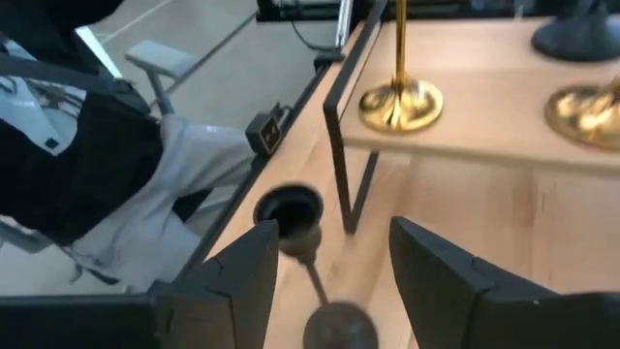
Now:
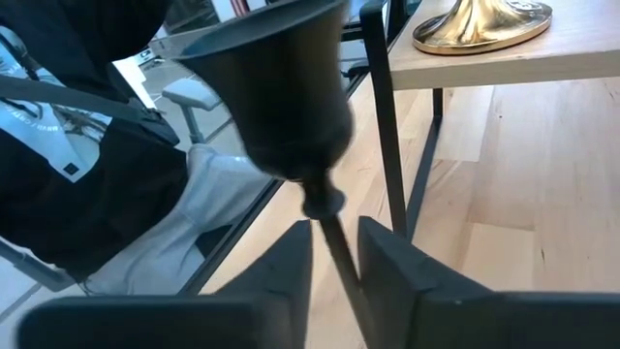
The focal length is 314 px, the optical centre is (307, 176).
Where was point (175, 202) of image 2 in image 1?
[153, 172]
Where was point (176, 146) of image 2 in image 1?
[148, 116]
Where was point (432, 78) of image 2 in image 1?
[369, 143]
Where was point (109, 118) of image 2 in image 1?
[84, 92]
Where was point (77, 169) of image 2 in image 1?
[56, 143]
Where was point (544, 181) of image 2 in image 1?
[448, 187]
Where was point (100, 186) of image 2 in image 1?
[81, 159]
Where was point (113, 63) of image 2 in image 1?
[76, 30]
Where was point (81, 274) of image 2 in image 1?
[66, 239]
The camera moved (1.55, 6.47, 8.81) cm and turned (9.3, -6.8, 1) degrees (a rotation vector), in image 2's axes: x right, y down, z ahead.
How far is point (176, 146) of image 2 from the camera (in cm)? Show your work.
Same point in image 1: (148, 116)
Lens distortion: small
With the camera's turn undone = (148, 116) rotated by (-9.3, 6.8, -1) degrees = (194, 172)
Parallax in y = 172 - 146 = 26 px
Pixels from centre = 172 - 176 = -4 px
Depth = (focal length * move down - pixels from centre * move ahead) / parallax = (314 * 6.47 - (-4) * 8.81) / 26 = (2031.58 - (-35.24)) / 26 = 2066.82 / 26 = 79.5 cm
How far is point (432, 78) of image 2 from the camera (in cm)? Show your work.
Same point in image 1: (369, 143)
Lens distortion: small
With the camera's turn undone = (369, 143) rotated by (-9.3, 6.8, -1) degrees = (408, 192)
Parallax in y = 192 - 78 = 114 px
Pixels from centre = 192 - 176 = 16 px
Depth = (focal length * move down - pixels from centre * move ahead) / parallax = (314 * 6.47 - 16 * 8.81) / 114 = (2031.58 - 140.96) / 114 = 1890.62 / 114 = 16.6 cm
